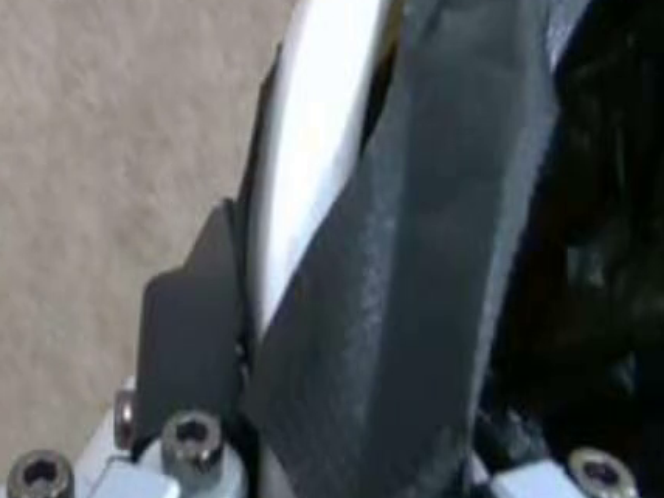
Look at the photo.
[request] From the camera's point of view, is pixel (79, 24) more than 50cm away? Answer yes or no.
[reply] Yes
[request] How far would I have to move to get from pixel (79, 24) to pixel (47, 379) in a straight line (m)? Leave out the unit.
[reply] 0.263
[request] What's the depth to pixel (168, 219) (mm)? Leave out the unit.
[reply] 624
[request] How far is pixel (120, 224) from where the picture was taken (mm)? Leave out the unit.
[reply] 591
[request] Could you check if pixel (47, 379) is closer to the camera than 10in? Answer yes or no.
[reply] No
